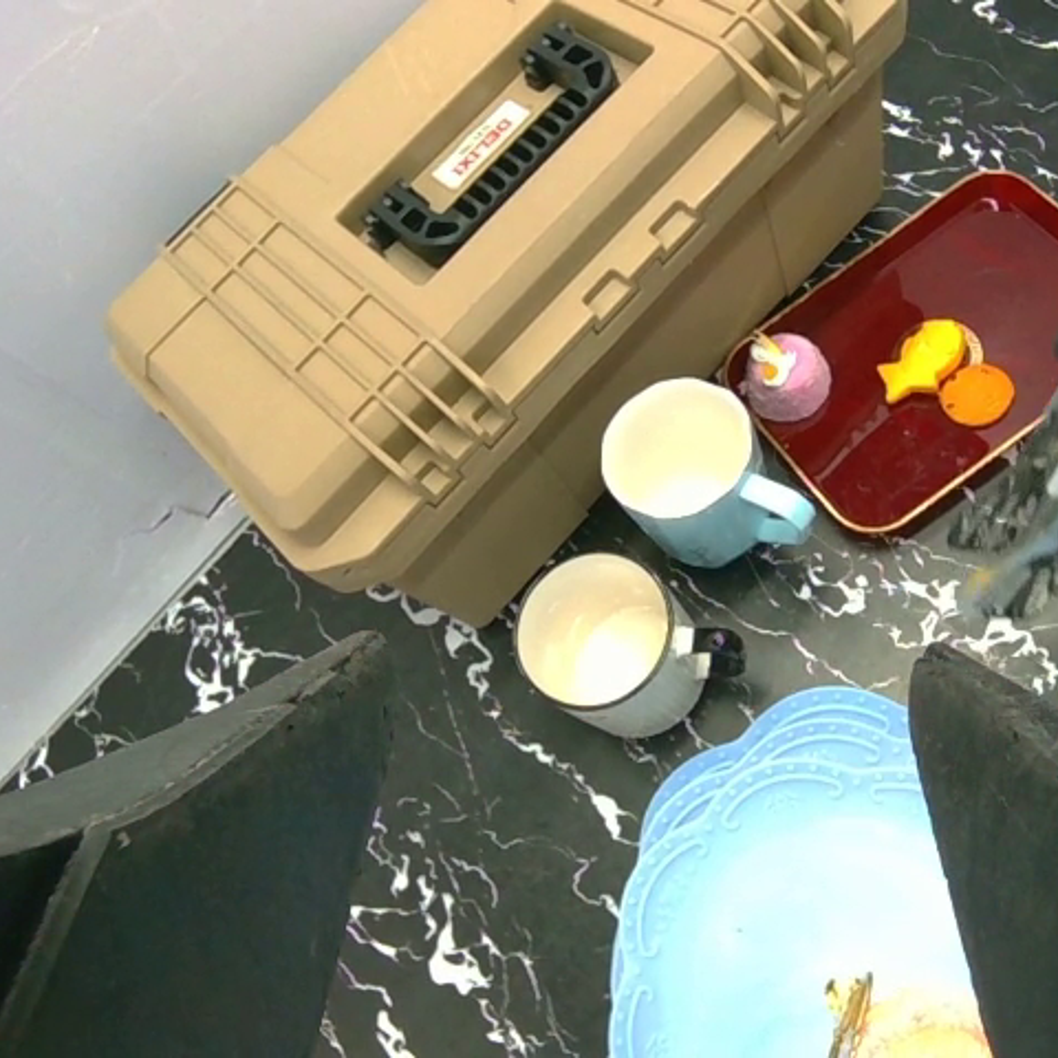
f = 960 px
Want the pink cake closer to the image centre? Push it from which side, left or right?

right

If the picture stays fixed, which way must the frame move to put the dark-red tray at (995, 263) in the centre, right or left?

right

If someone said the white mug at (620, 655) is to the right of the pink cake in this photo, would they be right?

no

